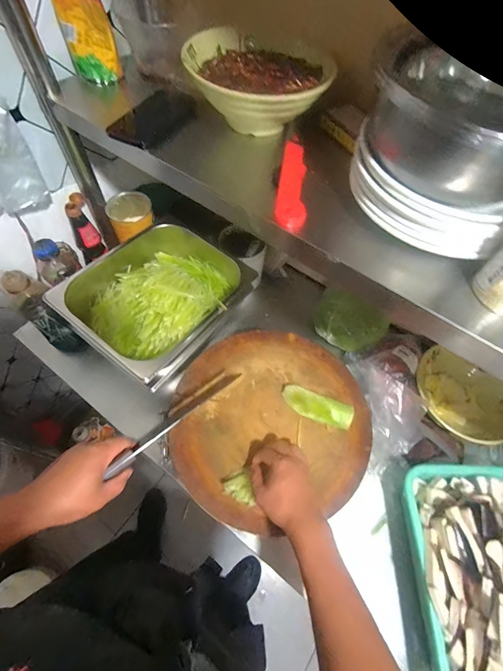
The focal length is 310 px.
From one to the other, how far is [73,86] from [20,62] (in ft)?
0.246

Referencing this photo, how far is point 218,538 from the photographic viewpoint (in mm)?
1180

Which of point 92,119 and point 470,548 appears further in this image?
point 92,119

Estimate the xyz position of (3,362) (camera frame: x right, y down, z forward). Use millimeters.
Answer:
(-760, 84, 952)

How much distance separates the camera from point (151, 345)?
59.7 centimetres

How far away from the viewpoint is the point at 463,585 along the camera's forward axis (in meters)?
0.460

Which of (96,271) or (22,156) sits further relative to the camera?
(96,271)

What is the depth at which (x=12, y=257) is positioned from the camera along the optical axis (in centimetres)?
67.2

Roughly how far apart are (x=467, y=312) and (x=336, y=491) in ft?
1.125

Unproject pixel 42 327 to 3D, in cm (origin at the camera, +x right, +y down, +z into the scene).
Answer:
(-41.9, -1.7, 62.1)

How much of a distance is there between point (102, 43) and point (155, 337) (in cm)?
48.5

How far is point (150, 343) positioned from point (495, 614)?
656 millimetres

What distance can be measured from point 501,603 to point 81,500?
1.849ft

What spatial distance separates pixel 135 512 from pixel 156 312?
101.6 cm

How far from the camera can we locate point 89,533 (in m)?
1.147

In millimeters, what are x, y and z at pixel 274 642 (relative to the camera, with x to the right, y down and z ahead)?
(77, 1039, 1051)

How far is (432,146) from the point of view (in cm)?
31.8

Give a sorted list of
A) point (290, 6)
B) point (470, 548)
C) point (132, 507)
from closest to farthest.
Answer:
point (470, 548) < point (290, 6) < point (132, 507)

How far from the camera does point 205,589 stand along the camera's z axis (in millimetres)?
409

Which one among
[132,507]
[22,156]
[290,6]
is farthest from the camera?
[132,507]

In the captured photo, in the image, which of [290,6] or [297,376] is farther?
[290,6]

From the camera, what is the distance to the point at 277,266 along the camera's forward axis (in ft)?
2.692

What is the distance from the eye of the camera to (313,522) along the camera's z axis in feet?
1.361
